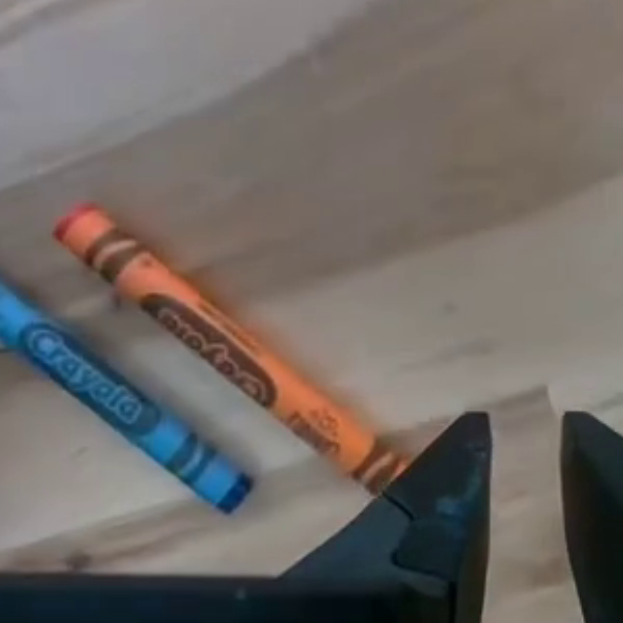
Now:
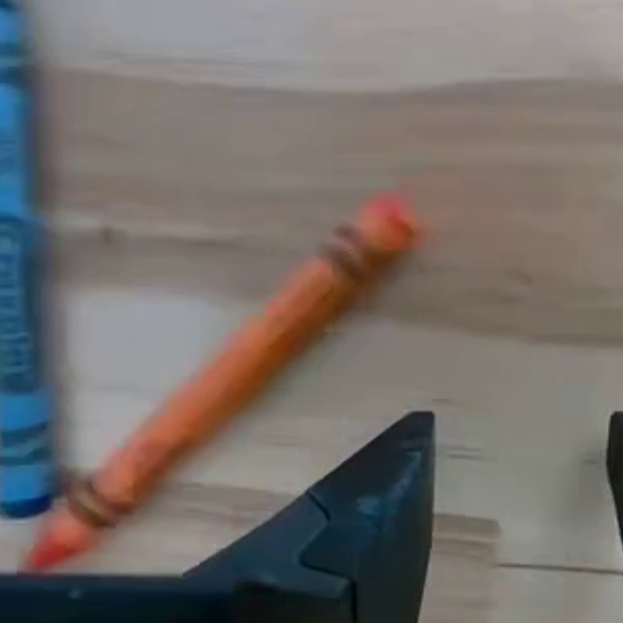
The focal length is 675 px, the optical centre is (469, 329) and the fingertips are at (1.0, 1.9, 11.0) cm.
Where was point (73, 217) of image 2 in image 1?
[78, 302]
